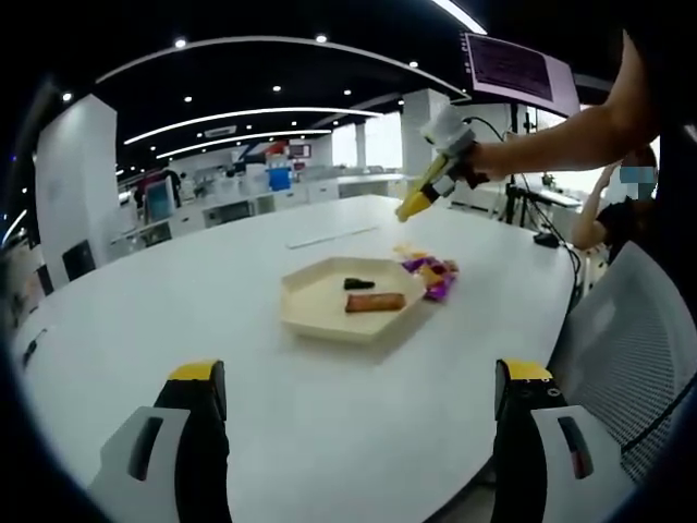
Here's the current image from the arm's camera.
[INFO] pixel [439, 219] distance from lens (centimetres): 81.4
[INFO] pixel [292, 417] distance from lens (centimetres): 17.3
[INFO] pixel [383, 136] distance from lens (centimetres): 517.5
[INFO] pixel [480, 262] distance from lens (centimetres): 46.0
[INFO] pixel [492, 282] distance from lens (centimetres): 37.7
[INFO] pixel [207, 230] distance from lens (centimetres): 90.4
